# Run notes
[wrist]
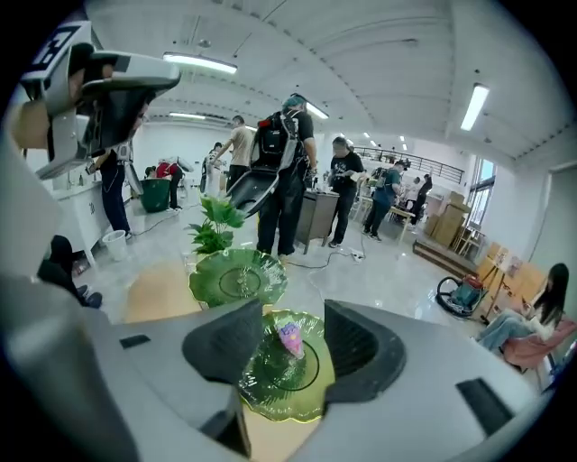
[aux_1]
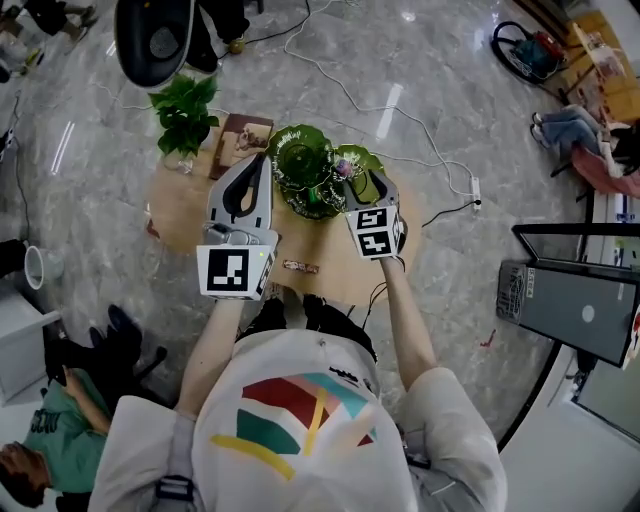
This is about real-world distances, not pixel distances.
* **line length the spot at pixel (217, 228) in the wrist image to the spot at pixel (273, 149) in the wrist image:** 0.79 metres.
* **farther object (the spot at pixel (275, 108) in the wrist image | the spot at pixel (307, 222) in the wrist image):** The spot at pixel (275, 108) in the wrist image.
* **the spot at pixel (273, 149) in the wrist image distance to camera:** 0.96 metres.
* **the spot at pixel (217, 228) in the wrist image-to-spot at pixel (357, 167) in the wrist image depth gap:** 1.04 metres.
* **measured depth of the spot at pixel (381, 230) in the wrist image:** 3.29 metres.
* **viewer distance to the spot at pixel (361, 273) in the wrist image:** 1.52 metres.
